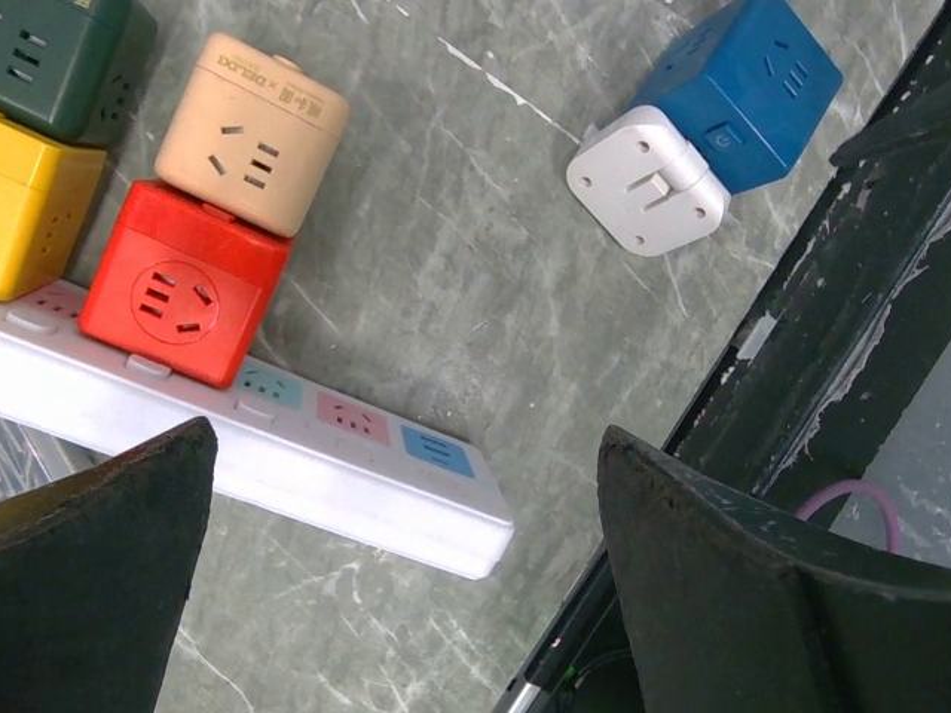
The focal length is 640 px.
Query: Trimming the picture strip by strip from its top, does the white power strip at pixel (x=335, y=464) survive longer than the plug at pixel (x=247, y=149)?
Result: yes
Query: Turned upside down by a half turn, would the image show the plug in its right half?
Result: yes
